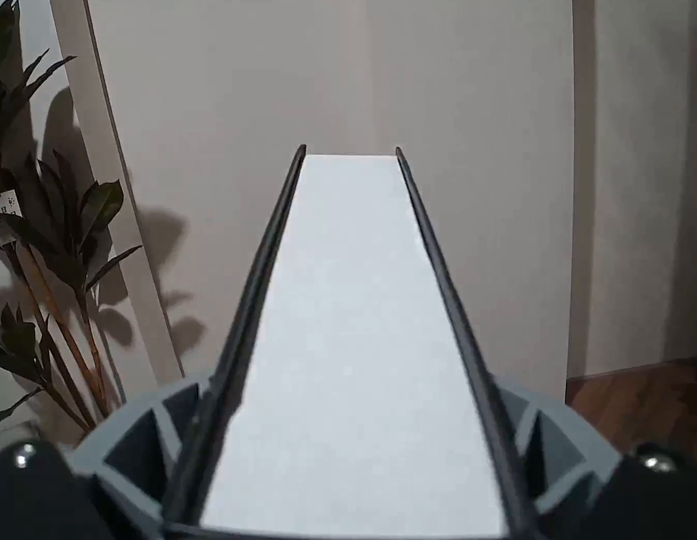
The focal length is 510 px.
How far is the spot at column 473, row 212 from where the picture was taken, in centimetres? 136.5 centimetres
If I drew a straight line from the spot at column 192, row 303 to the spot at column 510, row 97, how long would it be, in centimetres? 118.8 centimetres
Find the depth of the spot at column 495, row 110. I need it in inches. 49.2 inches
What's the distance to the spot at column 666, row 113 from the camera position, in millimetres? 1435 millimetres
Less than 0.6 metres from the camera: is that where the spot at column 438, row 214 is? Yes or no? No
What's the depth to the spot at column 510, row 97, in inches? 48.6 inches
